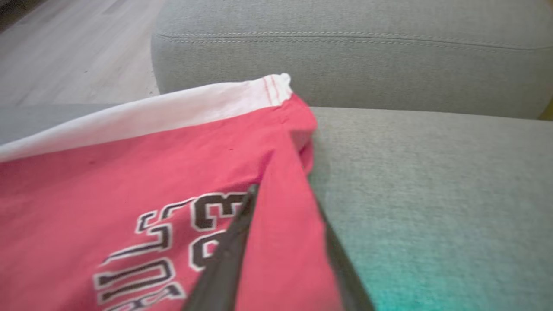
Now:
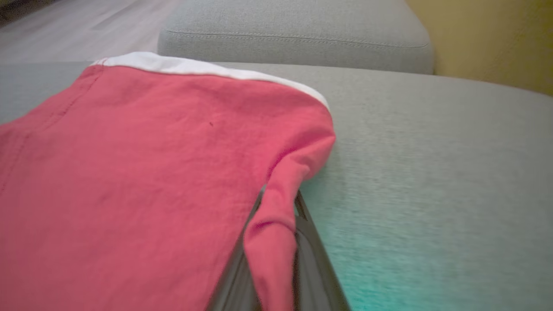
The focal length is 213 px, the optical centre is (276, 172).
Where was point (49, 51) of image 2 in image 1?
[62, 43]
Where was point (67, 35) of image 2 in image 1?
[80, 22]
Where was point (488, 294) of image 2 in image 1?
out of view
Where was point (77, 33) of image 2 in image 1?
[90, 20]
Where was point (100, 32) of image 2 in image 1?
[112, 16]
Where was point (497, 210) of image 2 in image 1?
out of view
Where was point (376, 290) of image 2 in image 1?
out of view
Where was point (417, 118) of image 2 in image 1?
out of view
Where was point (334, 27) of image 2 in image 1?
[412, 16]
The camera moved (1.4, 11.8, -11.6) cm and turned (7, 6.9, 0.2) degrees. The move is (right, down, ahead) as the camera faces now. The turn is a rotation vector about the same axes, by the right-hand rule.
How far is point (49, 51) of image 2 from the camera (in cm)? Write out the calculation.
In image 1: (62, 43)
Lens distortion: too large to triangulate
Depth: about 107.7 cm
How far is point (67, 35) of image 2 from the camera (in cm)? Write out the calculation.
In image 1: (80, 22)
Lens distortion: too large to triangulate
Depth: about 120.2 cm
